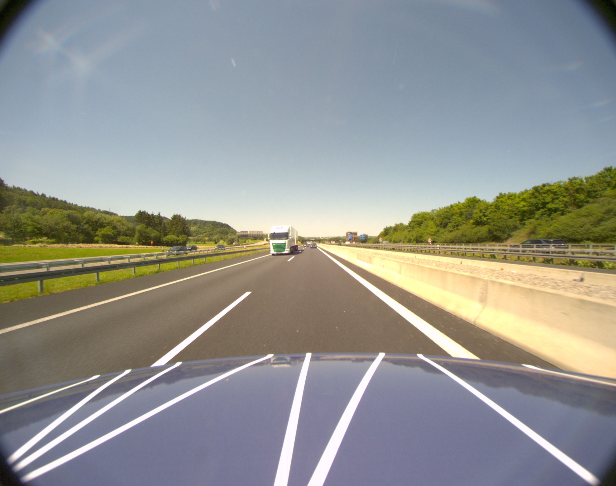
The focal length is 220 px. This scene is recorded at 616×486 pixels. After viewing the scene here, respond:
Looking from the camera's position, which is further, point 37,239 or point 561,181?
point 37,239

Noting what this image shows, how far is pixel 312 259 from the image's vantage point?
20.2 metres

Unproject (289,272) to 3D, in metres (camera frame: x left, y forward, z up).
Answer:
(1.12, 12.19, -1.51)

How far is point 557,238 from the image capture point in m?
34.4

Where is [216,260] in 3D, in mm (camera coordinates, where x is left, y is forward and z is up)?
(10089, 23487, -1597)

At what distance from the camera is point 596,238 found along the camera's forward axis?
29704 millimetres

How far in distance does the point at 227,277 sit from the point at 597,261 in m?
22.9

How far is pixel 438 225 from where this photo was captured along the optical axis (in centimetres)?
7427

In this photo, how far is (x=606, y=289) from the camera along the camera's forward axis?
13.3 feet

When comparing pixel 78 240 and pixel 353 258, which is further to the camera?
pixel 78 240

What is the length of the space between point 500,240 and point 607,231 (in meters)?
17.5

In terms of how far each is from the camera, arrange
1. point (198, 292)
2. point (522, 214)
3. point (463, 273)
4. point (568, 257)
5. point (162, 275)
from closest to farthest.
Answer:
point (463, 273), point (198, 292), point (162, 275), point (568, 257), point (522, 214)

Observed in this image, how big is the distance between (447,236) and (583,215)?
29.9 meters

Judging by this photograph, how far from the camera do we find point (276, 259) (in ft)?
73.0

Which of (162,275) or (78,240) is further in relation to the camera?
(78,240)

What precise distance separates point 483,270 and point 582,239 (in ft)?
138

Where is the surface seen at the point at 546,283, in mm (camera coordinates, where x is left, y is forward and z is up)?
(-5540, 5039, -878)

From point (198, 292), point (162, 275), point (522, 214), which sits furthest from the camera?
point (522, 214)

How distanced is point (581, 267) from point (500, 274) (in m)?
16.2

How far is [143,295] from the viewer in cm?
758

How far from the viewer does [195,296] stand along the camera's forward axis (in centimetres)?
711

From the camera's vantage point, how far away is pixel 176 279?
1076cm

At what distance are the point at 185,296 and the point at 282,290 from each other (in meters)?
3.24
